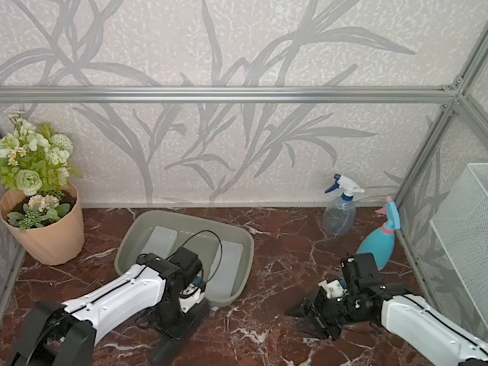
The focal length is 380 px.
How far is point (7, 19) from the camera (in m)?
0.844
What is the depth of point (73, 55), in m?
0.908
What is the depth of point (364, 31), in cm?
87.4
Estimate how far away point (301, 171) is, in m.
1.187
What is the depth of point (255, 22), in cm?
86.1
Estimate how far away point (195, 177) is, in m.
1.193
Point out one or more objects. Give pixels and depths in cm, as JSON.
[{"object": "potted artificial flower plant", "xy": [44, 210], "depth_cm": 95.7}, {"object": "clear spray bottle blue nozzle", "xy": [339, 216], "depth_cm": 116.7}]
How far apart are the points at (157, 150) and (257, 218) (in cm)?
37.2
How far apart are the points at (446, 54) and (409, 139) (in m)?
0.239
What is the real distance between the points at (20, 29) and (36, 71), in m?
0.096
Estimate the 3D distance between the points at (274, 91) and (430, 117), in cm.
43.6
